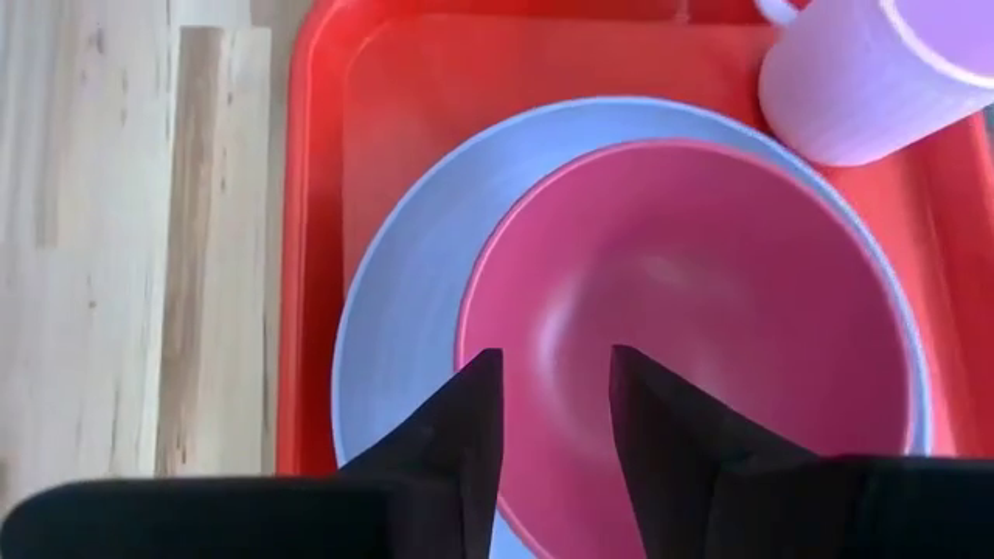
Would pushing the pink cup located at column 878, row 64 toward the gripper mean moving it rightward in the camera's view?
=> no
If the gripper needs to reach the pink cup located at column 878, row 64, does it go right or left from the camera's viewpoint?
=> right
